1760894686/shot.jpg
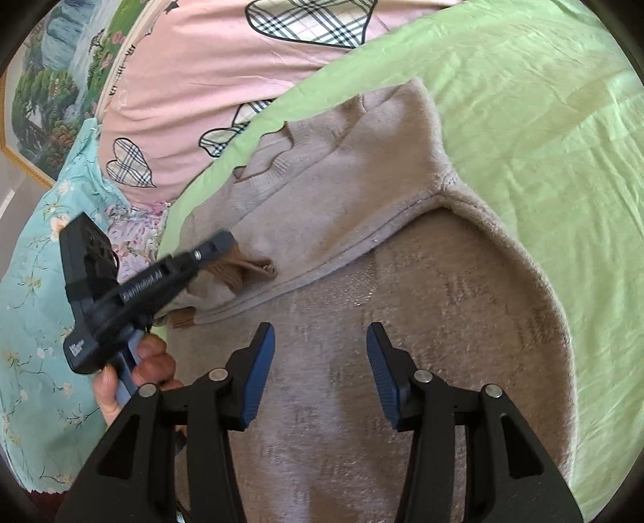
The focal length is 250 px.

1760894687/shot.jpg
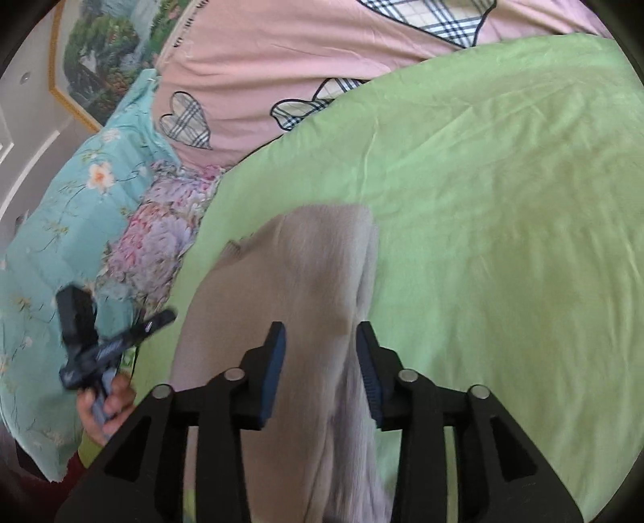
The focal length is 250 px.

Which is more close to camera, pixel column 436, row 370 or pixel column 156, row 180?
pixel column 436, row 370
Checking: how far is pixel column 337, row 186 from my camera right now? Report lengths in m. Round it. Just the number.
0.28
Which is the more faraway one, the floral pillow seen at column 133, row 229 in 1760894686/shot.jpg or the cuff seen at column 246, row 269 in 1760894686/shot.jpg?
floral pillow
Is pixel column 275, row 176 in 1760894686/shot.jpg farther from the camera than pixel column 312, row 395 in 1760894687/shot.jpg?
yes
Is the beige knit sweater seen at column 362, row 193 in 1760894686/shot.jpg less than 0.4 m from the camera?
yes
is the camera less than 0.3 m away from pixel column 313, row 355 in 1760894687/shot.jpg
yes
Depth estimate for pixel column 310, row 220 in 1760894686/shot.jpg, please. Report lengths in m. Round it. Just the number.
0.24
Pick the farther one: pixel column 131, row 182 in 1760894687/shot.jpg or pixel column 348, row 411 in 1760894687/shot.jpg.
pixel column 131, row 182 in 1760894687/shot.jpg
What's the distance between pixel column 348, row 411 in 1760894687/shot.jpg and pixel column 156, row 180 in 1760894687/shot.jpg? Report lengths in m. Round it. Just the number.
0.79
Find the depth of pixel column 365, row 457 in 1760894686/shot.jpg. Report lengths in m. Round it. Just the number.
0.12
